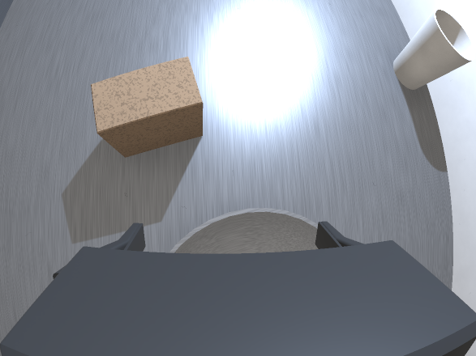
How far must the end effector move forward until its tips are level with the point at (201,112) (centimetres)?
around 7.8 cm
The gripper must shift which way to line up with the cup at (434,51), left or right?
right
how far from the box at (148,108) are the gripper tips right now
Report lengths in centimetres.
around 10.8 cm
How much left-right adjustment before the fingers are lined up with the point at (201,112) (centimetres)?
2.0 cm to the left
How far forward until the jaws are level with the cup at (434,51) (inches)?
around 4.3 in
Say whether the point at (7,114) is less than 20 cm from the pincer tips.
no
